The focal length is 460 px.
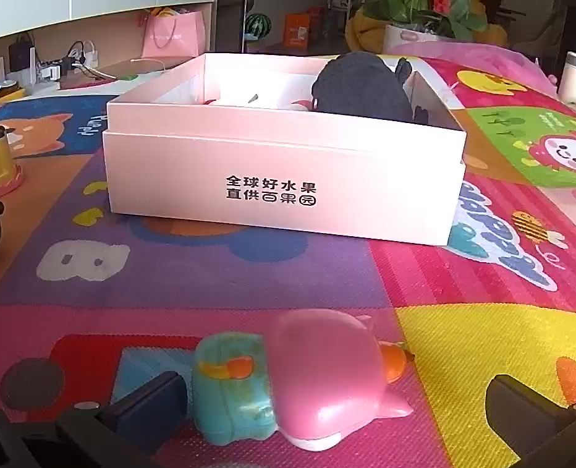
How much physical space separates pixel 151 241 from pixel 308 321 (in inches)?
5.39

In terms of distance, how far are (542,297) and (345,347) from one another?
15.6cm

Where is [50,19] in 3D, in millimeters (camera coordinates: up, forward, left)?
(724, 1283, 808)

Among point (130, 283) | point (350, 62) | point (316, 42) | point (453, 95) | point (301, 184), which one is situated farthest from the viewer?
point (316, 42)

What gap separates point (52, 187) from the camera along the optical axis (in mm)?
294

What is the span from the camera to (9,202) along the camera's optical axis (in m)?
0.275

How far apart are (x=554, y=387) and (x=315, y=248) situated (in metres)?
0.135

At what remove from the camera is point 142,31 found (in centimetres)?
211.6

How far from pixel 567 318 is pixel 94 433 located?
22.2cm

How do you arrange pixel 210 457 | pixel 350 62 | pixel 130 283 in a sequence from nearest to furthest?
pixel 210 457 < pixel 130 283 < pixel 350 62

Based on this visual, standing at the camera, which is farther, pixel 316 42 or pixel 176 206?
pixel 316 42

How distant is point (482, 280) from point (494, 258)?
3.2 centimetres

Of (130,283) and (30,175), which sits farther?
(30,175)

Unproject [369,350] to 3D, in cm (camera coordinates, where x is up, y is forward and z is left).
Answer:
(-3.1, 11.8, -2.1)

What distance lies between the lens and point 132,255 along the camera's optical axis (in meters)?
0.226

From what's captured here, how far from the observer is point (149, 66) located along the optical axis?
1.970 m

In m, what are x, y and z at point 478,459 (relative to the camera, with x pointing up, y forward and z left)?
(-0.074, 0.130, -0.062)

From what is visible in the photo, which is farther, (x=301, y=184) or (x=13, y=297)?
(x=301, y=184)

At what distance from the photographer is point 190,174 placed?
24.0cm

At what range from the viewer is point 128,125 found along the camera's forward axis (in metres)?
0.232

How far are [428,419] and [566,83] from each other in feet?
2.996

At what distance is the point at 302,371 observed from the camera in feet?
0.374

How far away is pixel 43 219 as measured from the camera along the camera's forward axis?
0.837 ft
